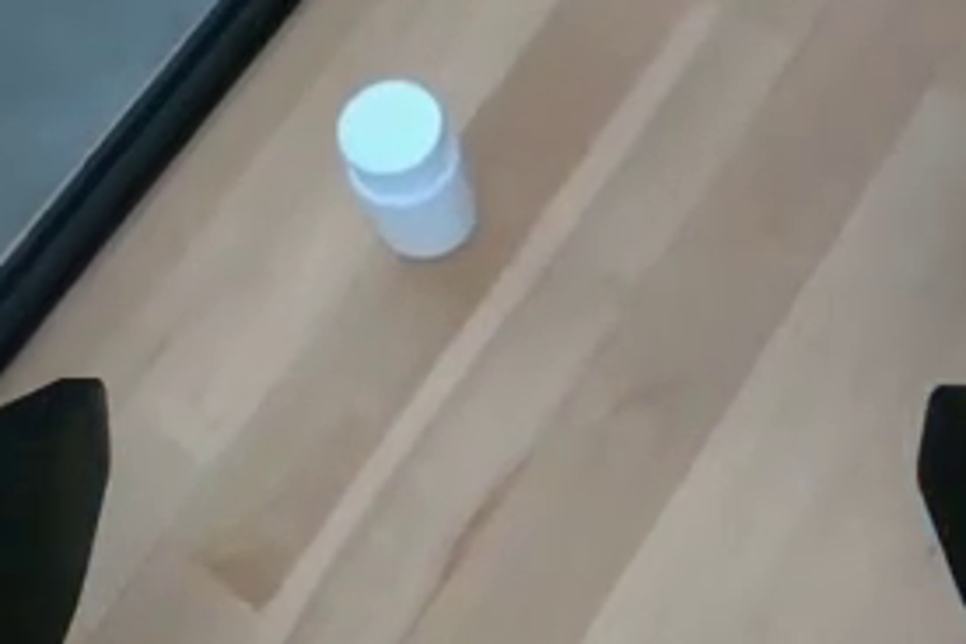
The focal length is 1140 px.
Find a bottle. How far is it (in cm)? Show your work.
Location: (400, 141)
Opposite edges: (355, 195), (456, 145)
Size in the image = √((456 − 355)² + (195 − 145)²) = 113 px
Actual size ≈ 3.9 cm
Distance from the camera = focal length × actual size ÷ size in the image = 1140 × 3.9 ÷ 113 = 39.3 cm
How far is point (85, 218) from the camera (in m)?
0.468
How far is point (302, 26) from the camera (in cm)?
49.8
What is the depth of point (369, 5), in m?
0.495
